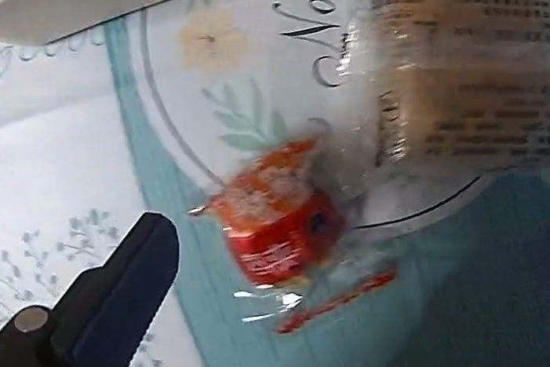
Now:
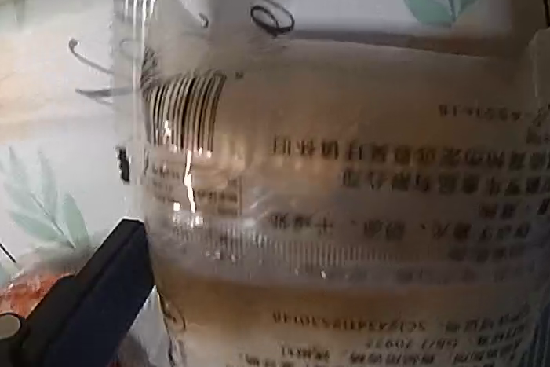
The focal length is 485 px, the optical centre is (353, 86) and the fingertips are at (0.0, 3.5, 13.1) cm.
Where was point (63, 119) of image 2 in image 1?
[270, 56]
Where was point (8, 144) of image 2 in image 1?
[222, 80]
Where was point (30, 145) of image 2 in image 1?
[242, 78]
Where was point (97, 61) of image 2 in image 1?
[297, 14]
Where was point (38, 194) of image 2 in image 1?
[248, 114]
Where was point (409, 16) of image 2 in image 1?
out of view
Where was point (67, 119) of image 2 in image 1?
[273, 55]
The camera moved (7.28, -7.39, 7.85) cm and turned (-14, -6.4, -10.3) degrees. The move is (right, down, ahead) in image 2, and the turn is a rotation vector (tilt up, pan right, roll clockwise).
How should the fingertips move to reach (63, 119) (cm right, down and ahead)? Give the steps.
Match in image 1: (270, 56)
Lens distortion: too large to triangulate
Depth by eye: about 11.3 cm
Right of the camera: about -7.8 cm
Down from the camera: about 0.9 cm
Offset = (right, down, depth) - fingertips = (-7.8, 0.9, 11.3) - (0.0, 3.5, 13.1) = (-7.8, -2.6, -1.8) cm
If I closed now, would that point be between the fingertips? no
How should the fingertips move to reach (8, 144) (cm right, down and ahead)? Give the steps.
Match in image 1: (222, 80)
Lens distortion: too large to triangulate
Depth by eye: about 11.3 cm
Right of the camera: about -10.0 cm
Down from the camera: about 1.7 cm
Offset = (right, down, depth) - fingertips = (-10.0, 1.7, 11.3) - (0.0, 3.5, 13.1) = (-10.0, -1.8, -1.8) cm
If I closed now, would that point be between the fingertips? no
